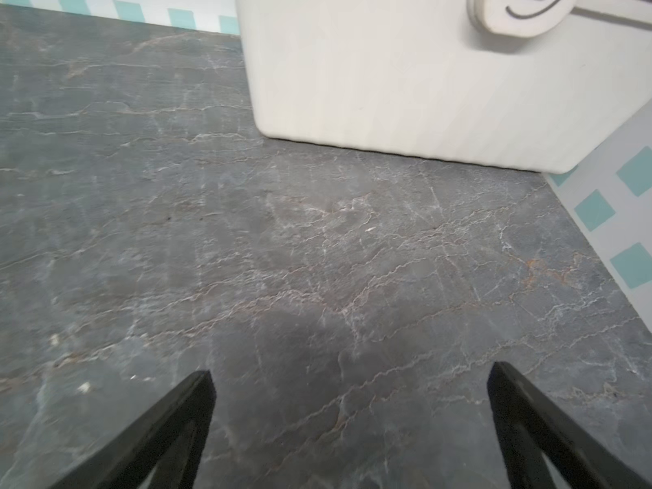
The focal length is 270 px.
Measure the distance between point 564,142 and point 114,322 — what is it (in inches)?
13.53

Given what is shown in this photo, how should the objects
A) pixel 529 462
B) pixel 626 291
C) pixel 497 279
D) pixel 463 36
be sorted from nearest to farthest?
pixel 529 462 → pixel 463 36 → pixel 497 279 → pixel 626 291

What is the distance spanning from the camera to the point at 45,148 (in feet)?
0.691

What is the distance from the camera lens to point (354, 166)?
0.778ft

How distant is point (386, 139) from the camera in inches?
9.05

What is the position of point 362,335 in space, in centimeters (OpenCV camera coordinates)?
(2.2, 4.9, 16.1)

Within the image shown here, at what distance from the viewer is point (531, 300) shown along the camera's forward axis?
0.185m

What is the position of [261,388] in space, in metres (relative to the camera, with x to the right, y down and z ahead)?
(-0.032, 0.068, 0.143)

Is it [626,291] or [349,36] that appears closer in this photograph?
[349,36]

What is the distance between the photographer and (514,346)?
0.166 metres

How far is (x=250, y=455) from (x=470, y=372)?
0.123m

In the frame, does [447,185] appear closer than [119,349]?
No

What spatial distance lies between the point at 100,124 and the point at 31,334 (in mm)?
159

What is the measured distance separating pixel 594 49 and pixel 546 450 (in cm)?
22.0

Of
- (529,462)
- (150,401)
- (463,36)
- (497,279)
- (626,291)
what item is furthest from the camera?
(626,291)

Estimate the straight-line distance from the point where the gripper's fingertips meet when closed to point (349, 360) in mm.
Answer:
59

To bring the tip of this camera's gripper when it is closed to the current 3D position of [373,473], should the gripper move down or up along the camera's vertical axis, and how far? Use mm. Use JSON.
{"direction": "down", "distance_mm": 51}

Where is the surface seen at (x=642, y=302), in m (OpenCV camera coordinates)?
(0.271, 0.046, 0.216)

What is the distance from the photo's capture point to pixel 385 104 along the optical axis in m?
0.202

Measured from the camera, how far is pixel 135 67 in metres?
0.277

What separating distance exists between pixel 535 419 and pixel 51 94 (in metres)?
0.366

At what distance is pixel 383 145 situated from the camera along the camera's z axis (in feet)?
0.774

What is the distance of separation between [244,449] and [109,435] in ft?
0.190

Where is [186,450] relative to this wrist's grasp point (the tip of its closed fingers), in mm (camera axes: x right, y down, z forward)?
(-47, 6, -14)

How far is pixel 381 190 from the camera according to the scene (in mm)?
226

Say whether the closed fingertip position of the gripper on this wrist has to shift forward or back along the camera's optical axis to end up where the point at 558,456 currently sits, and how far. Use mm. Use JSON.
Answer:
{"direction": "back", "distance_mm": 39}

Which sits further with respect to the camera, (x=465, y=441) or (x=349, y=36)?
(x=349, y=36)
